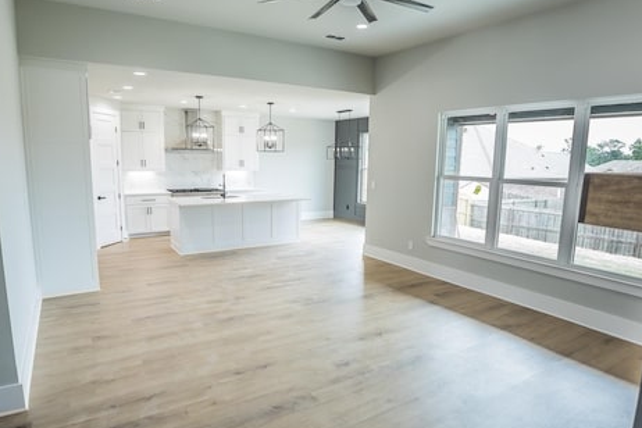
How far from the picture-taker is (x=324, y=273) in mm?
5661

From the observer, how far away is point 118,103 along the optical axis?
7.56 metres

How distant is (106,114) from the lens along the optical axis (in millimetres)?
7098

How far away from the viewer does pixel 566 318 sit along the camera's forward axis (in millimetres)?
4169

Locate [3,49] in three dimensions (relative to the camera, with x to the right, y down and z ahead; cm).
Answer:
(-238, -123, 301)

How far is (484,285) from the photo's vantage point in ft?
16.2

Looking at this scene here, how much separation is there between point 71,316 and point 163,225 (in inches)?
172

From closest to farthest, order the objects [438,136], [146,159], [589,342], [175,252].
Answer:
1. [589,342]
2. [438,136]
3. [175,252]
4. [146,159]

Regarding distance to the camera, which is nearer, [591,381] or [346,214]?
[591,381]

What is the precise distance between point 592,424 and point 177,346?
303 cm

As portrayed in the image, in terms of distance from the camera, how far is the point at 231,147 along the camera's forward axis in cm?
904

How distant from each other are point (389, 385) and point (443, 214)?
3.15m

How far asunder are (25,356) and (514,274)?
470 cm

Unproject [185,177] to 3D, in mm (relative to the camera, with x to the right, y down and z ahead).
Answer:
(-3037, -817, 9026)

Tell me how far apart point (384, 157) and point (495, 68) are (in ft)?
6.76

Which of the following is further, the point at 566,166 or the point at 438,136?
the point at 438,136

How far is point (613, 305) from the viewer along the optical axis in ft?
12.6

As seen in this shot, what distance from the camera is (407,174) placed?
5895 millimetres

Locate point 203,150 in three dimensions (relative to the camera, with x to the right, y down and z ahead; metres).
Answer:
(-2.65, -1.42, 9.11)

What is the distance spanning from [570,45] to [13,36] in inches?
208

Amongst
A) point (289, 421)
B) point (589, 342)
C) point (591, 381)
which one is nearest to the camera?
point (289, 421)

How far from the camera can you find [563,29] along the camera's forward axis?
4.05 m

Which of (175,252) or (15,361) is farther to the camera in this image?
(175,252)
